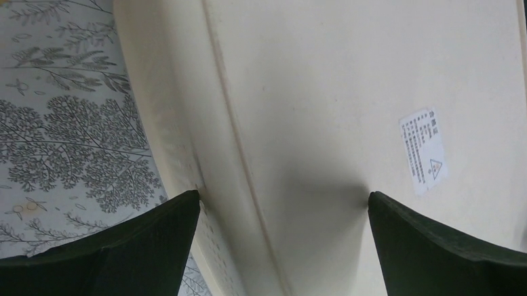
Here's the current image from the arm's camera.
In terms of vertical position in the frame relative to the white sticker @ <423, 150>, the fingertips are further down.
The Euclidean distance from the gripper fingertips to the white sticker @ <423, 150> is 84 mm.
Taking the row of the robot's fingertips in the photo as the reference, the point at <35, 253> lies below it.
